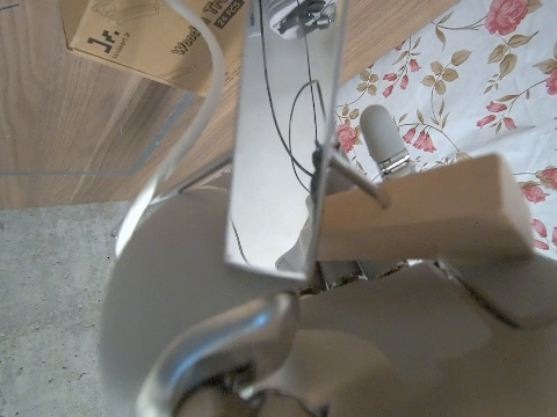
1. How far off is the spot at pixel column 13, row 244 from whoever took this picture? Reply in plain English.
The z-distance from the camera to the spot at pixel column 13, row 244 is 64.5 centimetres.
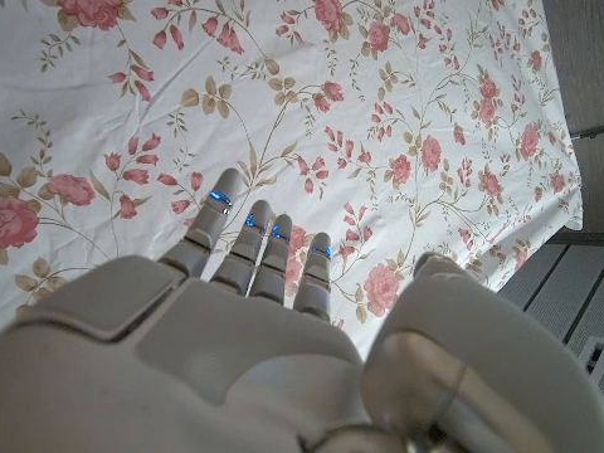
2. How far off is the spot at pixel column 389, row 169 from whoever took this picture? Reply in plain English.
The z-distance from the camera to the spot at pixel column 389, row 169 is 54.4 centimetres.
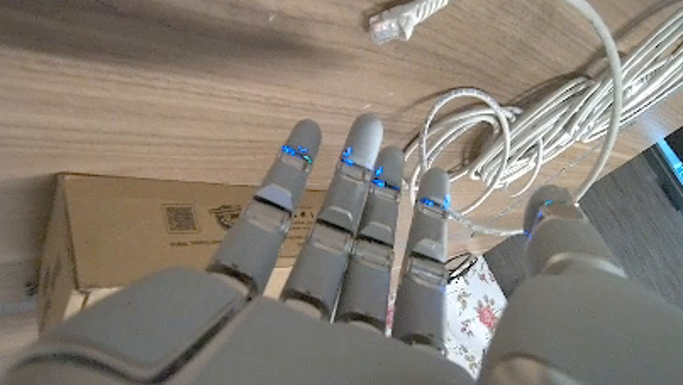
3. How far off is the spot at pixel column 382, row 72 from whoever took this picture? Reply in plain English.
The z-distance from the camera to the spot at pixel column 382, row 72 is 24.4 centimetres.
